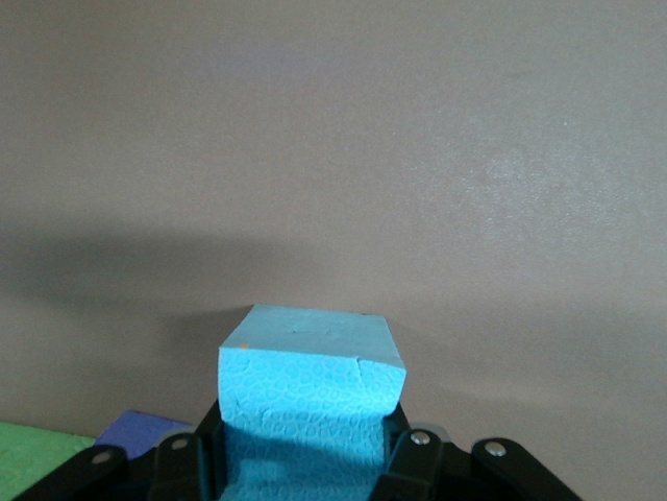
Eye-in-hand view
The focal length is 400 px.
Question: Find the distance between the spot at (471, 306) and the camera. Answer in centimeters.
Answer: 18.4 cm from the camera.

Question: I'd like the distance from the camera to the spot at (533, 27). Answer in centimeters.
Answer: Its depth is about 17.5 cm.

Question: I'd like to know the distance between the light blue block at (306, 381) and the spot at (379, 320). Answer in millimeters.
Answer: About 61 mm, straight-line.

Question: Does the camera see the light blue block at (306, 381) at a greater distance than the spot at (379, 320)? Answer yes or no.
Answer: no

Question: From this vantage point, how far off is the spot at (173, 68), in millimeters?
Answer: That's 175 mm.

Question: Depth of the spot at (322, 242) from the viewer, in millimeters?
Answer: 181 mm, roughly.

